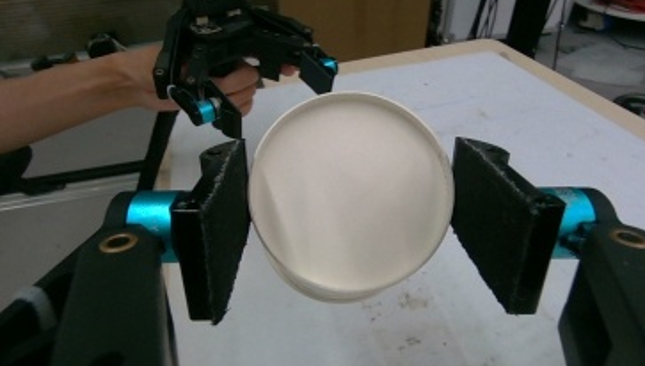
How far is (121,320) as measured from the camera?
0.170ft

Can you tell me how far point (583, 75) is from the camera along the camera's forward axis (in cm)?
202.9

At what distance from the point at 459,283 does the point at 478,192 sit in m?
0.222

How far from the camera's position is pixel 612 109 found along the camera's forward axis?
504 millimetres

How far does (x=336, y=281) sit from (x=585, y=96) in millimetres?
586

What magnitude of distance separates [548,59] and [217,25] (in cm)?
229.7

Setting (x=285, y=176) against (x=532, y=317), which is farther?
(x=532, y=317)

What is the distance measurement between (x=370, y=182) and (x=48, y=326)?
0.076 meters

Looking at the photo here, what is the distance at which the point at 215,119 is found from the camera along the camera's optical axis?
259mm

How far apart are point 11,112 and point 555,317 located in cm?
48.6

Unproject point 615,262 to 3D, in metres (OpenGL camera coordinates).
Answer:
(0.048, -0.013, -0.062)

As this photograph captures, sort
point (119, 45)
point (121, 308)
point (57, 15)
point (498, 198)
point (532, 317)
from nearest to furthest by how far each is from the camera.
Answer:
point (121, 308) → point (498, 198) → point (532, 317) → point (57, 15) → point (119, 45)

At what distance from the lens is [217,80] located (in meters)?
0.318

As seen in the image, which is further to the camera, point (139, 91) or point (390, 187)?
point (139, 91)

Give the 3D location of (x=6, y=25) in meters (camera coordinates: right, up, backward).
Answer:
(-1.669, 0.831, -2.025)

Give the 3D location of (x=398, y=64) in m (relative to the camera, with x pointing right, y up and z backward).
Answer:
(0.126, 0.195, -0.641)

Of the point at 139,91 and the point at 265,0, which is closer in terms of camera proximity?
the point at 139,91

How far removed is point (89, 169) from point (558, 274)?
1.603 meters

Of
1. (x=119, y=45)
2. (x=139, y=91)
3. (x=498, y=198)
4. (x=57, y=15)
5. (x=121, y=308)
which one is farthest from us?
(x=119, y=45)

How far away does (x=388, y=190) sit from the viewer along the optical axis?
4.10 inches

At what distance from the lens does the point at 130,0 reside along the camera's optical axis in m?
2.143

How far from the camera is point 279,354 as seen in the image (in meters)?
0.258

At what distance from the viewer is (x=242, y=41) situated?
30.6 centimetres
